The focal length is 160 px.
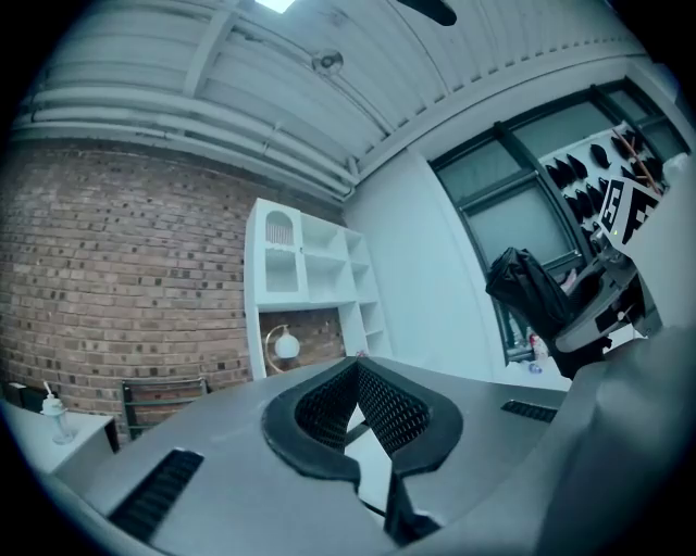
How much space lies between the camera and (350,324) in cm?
118.6

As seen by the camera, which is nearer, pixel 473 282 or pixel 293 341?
pixel 293 341

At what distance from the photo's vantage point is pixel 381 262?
1477 mm

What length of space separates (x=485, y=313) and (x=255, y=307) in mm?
1356

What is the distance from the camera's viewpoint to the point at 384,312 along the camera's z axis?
1.386 m

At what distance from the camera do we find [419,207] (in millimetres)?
1280

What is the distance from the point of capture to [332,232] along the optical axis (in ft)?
4.386

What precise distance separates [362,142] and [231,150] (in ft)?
4.213

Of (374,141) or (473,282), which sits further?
(374,141)

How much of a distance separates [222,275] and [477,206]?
2.049m

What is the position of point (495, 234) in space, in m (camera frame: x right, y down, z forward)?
(1.226, -0.368, 1.109)

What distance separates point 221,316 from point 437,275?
144.6 centimetres

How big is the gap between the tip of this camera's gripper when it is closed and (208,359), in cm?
100.1

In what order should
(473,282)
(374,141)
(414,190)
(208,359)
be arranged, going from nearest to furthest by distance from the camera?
1. (208,359)
2. (473,282)
3. (414,190)
4. (374,141)

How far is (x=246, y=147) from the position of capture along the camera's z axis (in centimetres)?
93.5

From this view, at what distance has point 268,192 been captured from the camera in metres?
1.265

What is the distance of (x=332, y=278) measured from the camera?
1324 millimetres

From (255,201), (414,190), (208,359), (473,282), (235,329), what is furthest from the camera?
(414,190)

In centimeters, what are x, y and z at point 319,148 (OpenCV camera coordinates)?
(-33.3, -135.9, 145.1)

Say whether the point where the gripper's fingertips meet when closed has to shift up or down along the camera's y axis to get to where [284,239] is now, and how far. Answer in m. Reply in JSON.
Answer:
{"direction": "up", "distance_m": 0.272}

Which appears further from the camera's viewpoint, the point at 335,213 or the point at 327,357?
the point at 335,213

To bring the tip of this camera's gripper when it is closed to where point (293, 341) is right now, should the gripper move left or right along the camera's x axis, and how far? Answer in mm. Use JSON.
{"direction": "left", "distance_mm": 316}

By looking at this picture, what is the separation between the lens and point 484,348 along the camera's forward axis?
2.877 feet

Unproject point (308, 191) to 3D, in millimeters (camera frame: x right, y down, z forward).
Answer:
(-462, -930, 1635)

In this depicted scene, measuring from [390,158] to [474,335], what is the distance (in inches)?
71.83

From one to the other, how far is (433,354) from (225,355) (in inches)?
53.34

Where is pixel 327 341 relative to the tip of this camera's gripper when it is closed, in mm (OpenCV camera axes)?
(-187, 449, 1111)
